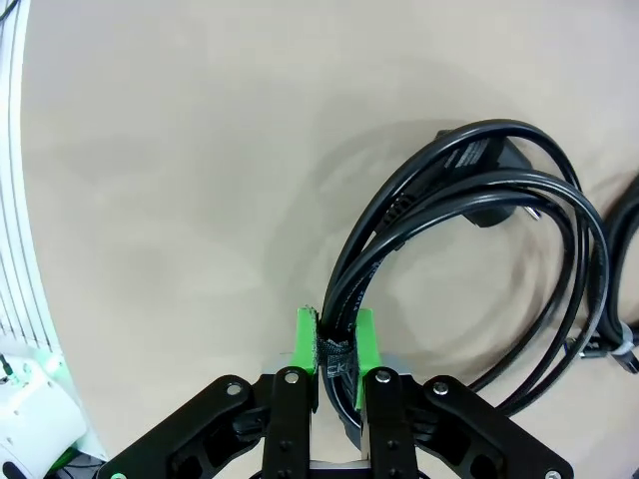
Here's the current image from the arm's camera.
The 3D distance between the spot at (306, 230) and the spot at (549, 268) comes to 5 inches.
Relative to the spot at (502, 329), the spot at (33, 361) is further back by 8 inches.
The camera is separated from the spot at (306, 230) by 7 inches.
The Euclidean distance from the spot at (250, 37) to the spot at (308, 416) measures 6 inches.
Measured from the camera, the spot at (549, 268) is 7 inches away.
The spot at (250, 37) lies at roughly 5 inches from the camera.
